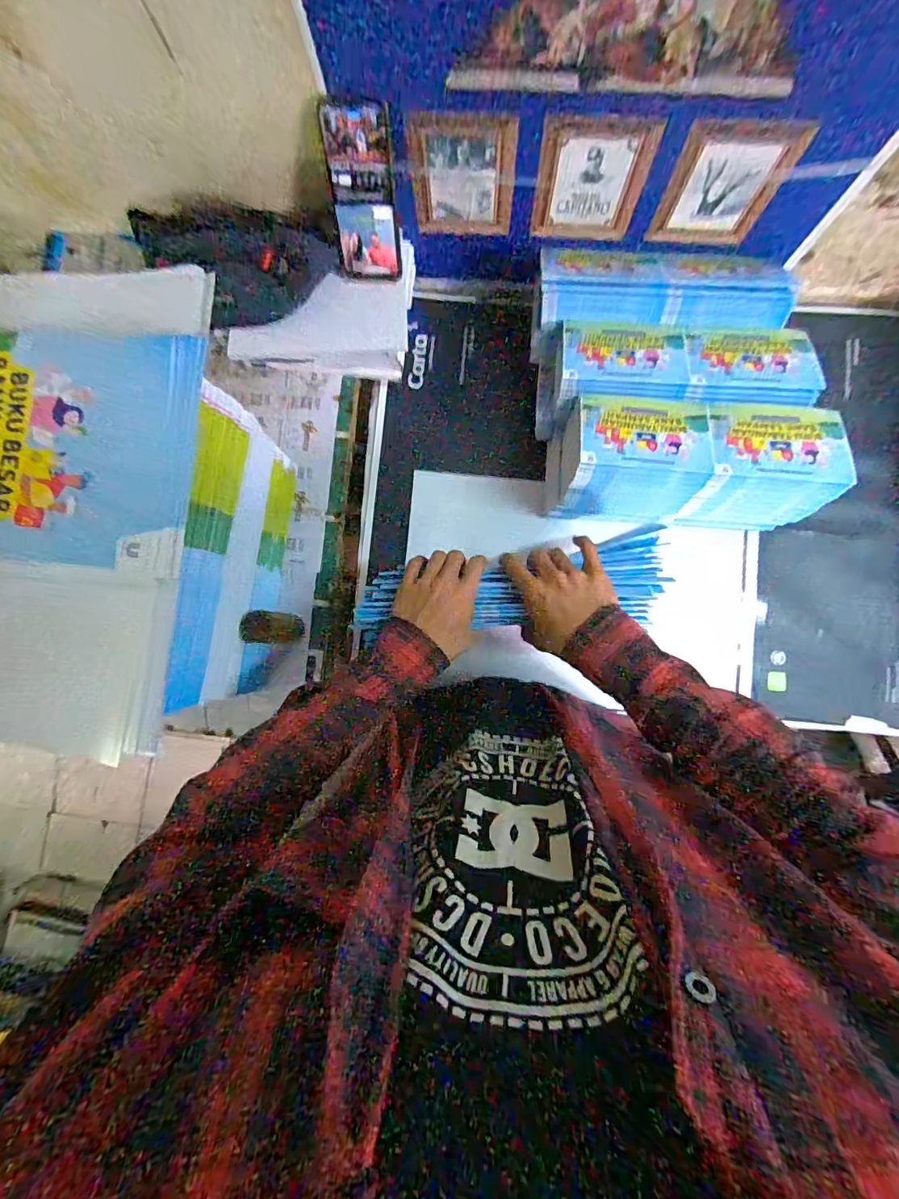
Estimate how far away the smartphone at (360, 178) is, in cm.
55.2
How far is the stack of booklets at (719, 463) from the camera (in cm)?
61.3
